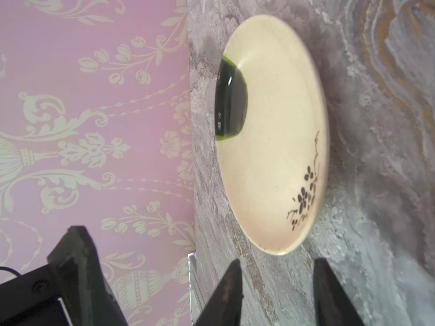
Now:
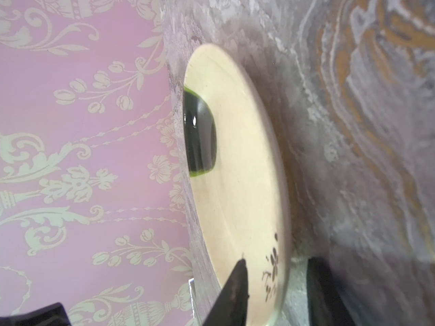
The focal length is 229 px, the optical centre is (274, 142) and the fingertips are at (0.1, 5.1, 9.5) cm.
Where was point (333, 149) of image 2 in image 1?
[367, 95]
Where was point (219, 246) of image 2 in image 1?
[241, 200]
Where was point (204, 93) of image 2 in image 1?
[241, 63]
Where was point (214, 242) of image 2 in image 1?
[235, 197]
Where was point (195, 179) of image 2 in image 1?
[221, 143]
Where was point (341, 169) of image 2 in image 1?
[373, 110]
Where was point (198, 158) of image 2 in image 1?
[227, 123]
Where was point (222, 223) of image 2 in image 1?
[246, 180]
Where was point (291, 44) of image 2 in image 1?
[337, 17]
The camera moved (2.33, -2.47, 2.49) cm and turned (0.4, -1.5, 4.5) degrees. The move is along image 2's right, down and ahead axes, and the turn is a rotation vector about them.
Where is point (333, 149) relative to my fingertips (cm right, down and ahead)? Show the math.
Match in image 1: (367, 95)
Lens distortion: small, but non-square pixels can throw off triangulation
Estimated depth ≈ 7.9 cm
Right of the camera = (x − centre x) × depth / focal length = (333 − 274) × 7.9 / 229 = 2.0 cm
Down from the camera = (y − centre y) × depth / focal length = (149 − 142) × 7.9 / 229 = 0.2 cm
Offset = (right, down, depth) − fingertips = (2.0, 0.2, 7.9) − (0.1, 5.1, 9.5) = (1.9, -4.9, -1.6) cm
Would closing now pinch that exact spot? no
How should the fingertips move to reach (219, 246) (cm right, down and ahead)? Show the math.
Match in image 1: (241, 200)
Lens distortion: small
Without the rotation = (241, 200) rotated by (-0.4, 1.5, -4.5) degrees = (252, 204)
Disparity in y = 204 − 246 = -42 px
Pixels from centre = 204 − 142 = 62 px
Depth = (focal length × move down − pixels from centre × move ahead) / disparity = (229 × (-2.47) − 62 × 2.49) / (-42) = (-565.63 − 154.38) / (-42) = -720.01 / (-42) = 17.1 cm
Right of the camera ≈ -4.1 cm
Down from the camera ≈ 7.3 cm
Offset = (right, down, depth) − fingertips = (-4.1, 7.3, 17.1) − (0.1, 5.1, 9.5) = (-4.2, 2.2, 7.6) cm
Would closing now pinch that exact spot? no
